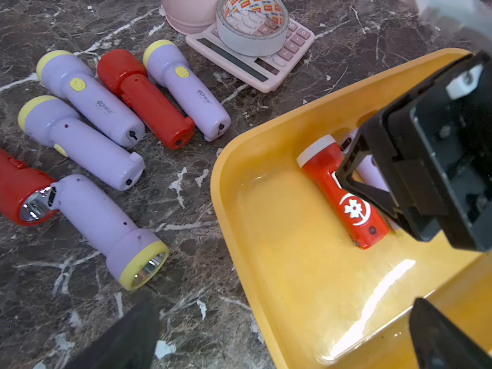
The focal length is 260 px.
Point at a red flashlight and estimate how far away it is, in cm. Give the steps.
Pixel: (123, 73)
Edge pixels: (104, 55), (189, 140)
Size in pixels = √((189 - 104)² + (140 - 55)²) = 120 px
Physical size ≈ 12.7 cm
Depth = focal length · physical size / size in pixels = 260 · 12.7 / 120 = 27.5 cm
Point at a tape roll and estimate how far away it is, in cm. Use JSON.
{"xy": [248, 8], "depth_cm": 36.6}
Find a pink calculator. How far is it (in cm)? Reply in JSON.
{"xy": [261, 72], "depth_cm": 32.4}
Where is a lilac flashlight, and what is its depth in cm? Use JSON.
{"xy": [50, 122], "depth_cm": 26.2}
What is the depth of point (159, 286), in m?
0.26
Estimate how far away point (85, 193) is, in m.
0.25
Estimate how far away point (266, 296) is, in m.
0.26
